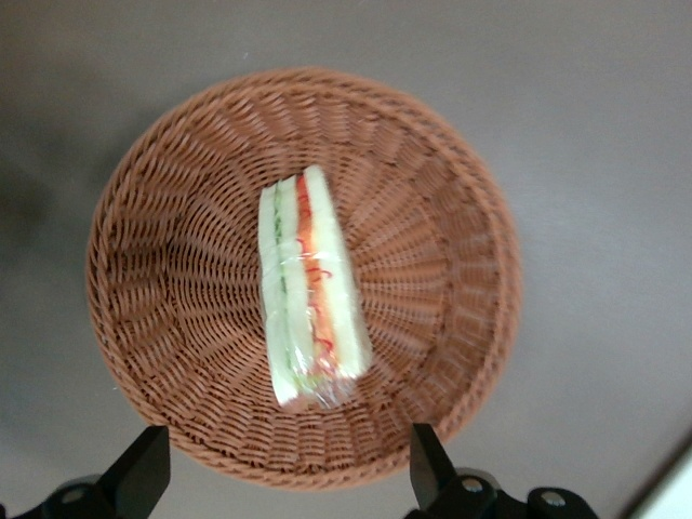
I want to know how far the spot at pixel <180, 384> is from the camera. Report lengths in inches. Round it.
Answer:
Approx. 13 in
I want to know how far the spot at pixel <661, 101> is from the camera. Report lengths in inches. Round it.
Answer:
Approx. 12 in
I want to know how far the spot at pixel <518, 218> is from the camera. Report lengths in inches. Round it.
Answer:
Approx. 13 in
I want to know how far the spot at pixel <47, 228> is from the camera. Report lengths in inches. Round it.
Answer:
Approx. 13 in
